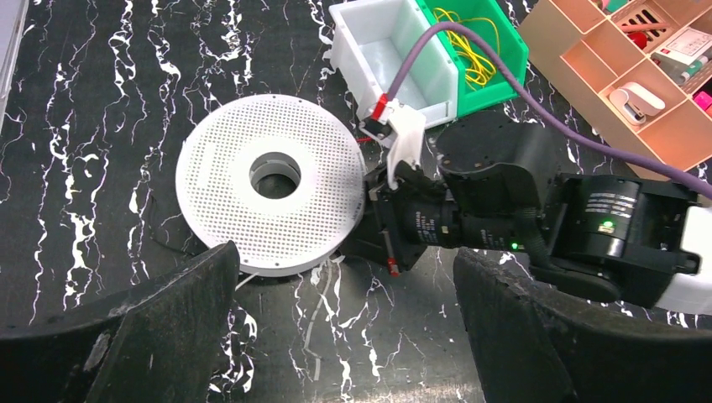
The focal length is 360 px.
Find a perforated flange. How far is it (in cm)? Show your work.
Position in the image: (270, 134)
Edge pixels: (201, 122), (341, 241)
Apparent size = sqrt((341 - 201)**2 + (241 - 122)**2) = 184 px
Physical size ~ 19.6 cm
Depth = focal length * physical size / apparent size = 360 * 19.6 / 184 = 38.3 cm
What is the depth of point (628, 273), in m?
0.224
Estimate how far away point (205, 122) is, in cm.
38.8
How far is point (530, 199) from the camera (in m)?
0.234
